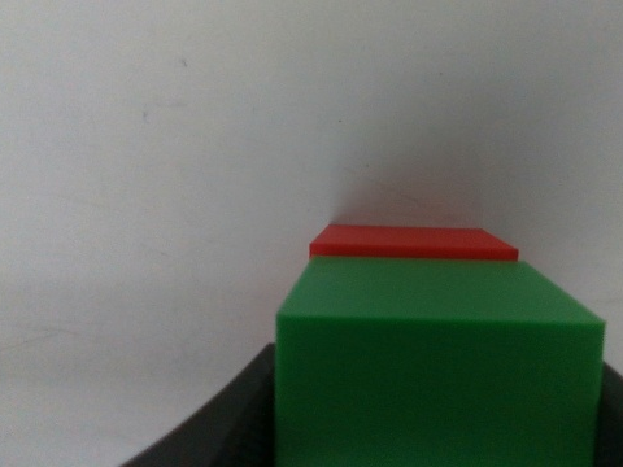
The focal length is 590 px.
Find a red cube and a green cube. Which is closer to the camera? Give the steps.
Red cube: at (414, 243), depth ≈ 16.9 cm
Green cube: at (439, 376), depth ≈ 10.6 cm
Depths: 10.6 < 16.9
Closer to the camera: green cube
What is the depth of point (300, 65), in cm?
17.7
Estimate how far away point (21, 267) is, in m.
0.186
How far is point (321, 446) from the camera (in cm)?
10.6
